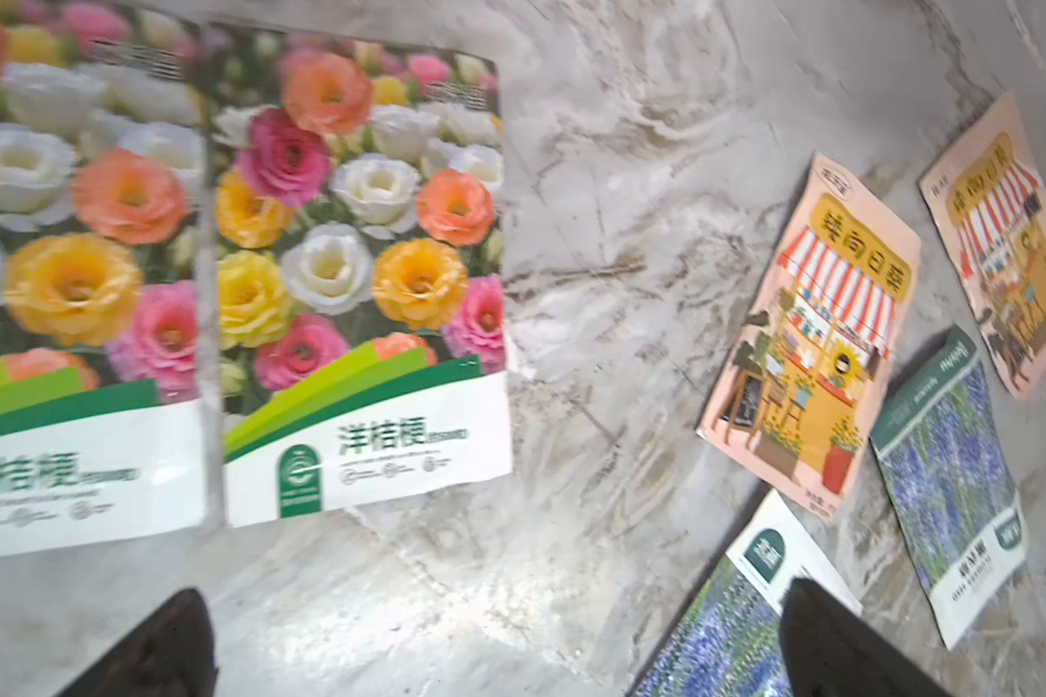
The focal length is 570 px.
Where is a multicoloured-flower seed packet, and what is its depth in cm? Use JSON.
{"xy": [957, 504], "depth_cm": 37.4}
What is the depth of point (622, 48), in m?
0.28
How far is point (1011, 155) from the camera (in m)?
0.40
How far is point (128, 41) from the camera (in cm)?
20.2
